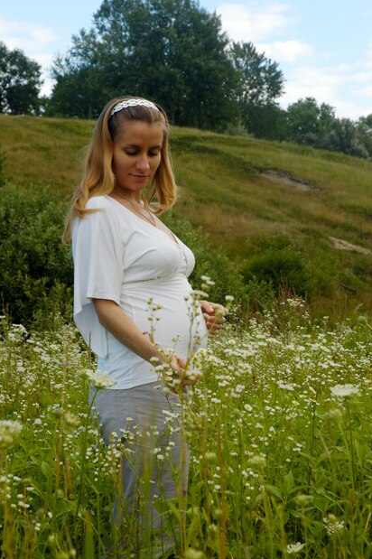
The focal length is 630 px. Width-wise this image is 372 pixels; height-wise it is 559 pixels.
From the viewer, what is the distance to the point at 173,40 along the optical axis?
5774 centimetres

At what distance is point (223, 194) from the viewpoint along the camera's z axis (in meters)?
28.9

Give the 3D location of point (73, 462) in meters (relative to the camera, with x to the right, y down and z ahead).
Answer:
(-0.55, 0.89, 3.05)

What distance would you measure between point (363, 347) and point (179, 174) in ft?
87.3

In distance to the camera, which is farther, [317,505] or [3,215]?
[3,215]

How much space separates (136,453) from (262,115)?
7763 centimetres

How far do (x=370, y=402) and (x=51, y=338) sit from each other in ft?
14.4

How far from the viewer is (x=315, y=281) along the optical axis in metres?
16.3

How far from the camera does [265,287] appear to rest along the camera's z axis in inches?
535

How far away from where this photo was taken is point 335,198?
3132 cm

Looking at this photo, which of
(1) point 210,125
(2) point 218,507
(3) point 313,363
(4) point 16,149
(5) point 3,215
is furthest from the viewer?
(1) point 210,125

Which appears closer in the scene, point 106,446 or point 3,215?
point 106,446

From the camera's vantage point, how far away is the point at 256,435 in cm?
273

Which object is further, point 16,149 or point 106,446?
point 16,149

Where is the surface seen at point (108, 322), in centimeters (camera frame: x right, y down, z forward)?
(-31, 17, 253)

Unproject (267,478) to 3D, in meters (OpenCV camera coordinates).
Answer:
(0.36, 0.88, 2.78)

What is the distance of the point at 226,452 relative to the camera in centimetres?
278

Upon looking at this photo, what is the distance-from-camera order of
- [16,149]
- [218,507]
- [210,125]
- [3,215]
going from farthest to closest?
[210,125], [16,149], [3,215], [218,507]

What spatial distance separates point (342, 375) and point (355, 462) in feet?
7.48

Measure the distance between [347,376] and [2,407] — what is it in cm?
259

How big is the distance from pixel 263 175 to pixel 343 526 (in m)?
33.4

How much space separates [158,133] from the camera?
9.13ft

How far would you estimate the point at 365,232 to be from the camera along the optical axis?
25.9 meters
